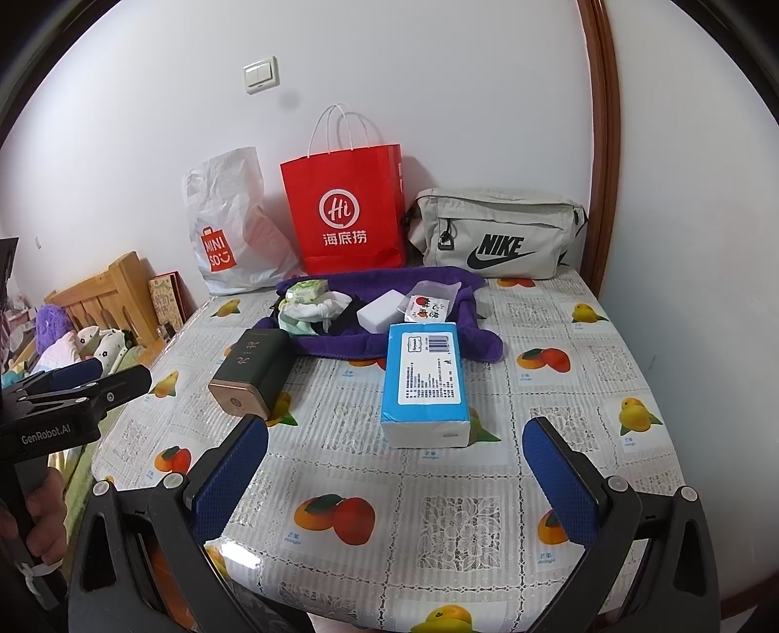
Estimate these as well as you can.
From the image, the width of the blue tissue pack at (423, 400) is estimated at 86 mm.
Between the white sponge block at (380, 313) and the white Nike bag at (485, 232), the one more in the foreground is the white sponge block.
